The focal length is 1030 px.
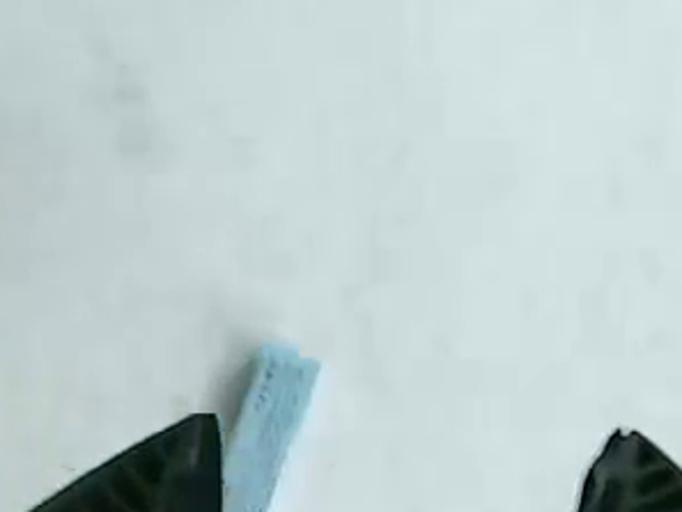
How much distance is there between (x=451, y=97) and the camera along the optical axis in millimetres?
315

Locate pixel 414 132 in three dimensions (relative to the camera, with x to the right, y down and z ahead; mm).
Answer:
(22, -37, 311)

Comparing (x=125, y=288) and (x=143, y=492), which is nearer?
(x=143, y=492)

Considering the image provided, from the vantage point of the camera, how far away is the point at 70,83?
11.59 inches

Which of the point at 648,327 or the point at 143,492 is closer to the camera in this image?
the point at 143,492

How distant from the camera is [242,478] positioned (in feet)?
0.90

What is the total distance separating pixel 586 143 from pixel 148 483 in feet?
0.76

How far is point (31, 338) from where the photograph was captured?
0.919 ft

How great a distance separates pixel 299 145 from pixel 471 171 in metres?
0.05

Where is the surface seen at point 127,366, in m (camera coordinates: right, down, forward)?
(-0.059, 0.031, 0.284)

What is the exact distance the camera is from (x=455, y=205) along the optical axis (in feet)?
1.01

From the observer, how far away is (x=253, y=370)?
29.0cm

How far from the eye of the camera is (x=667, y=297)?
0.32 metres

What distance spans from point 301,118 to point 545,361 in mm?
101

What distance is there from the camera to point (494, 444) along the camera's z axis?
299 mm

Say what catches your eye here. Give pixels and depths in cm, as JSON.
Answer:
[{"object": "eraser", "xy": [267, 421], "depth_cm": 27.8}]
